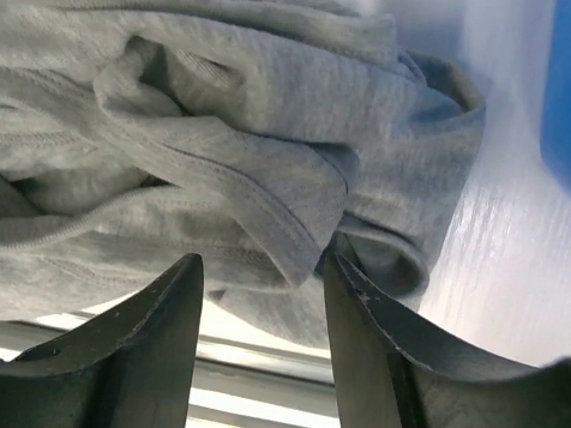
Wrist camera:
Prompt: Point (436, 215) is how far from the camera, in mm? Leave out the unit.
Response: 176

Prompt: Point (20, 313) is how far from the camera, in mm? Leave out the unit.
Response: 214

Prompt: Point (284, 360) is how far from the camera, in mm? Leave out the unit.
Response: 224

Prompt: Point (118, 357) is how far from the camera, in mm? Leave out the unit.
Response: 72

Prompt: Point (462, 357) is how far from the camera, in mm? Leave out the unit.
Response: 73

Prompt: Point (234, 230) is how far from the camera, in mm? Leave out the unit.
Response: 179

Prompt: Tell me how far into the scene point (286, 411) sits, measured from the camera. Give it in mm. Leave out the unit.
Response: 232

Prompt: how far is it point (234, 230) to point (436, 215)
Give it in mm. Leave out the unit.
Response: 76

